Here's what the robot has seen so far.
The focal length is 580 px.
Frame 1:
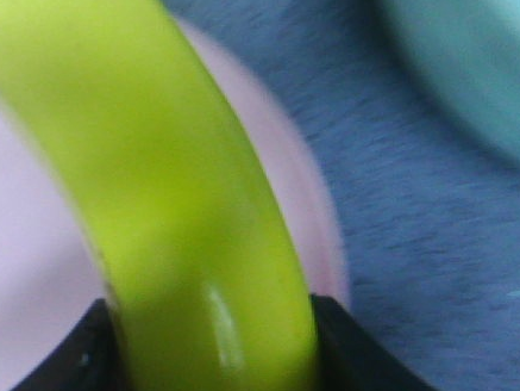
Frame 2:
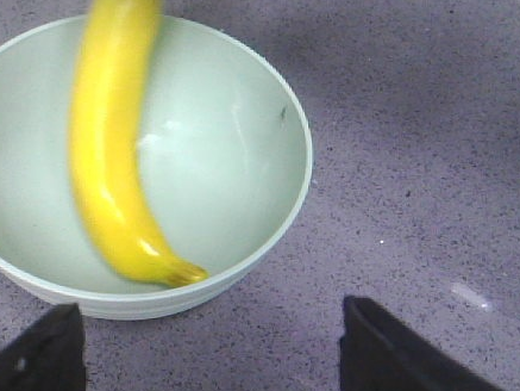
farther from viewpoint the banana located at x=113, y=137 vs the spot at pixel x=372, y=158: The spot at pixel x=372, y=158.
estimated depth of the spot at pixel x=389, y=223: 42.3 cm.
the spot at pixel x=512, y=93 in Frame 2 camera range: 52.7 cm.
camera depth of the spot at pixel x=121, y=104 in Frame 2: 33.3 cm.
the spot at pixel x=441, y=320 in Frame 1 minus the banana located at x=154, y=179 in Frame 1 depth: 11.9 cm.
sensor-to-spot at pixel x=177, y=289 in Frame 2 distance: 26.3 cm.
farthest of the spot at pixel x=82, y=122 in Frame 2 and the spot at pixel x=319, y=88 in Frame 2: The spot at pixel x=319, y=88 in Frame 2.
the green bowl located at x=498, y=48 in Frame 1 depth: 18.0 cm.
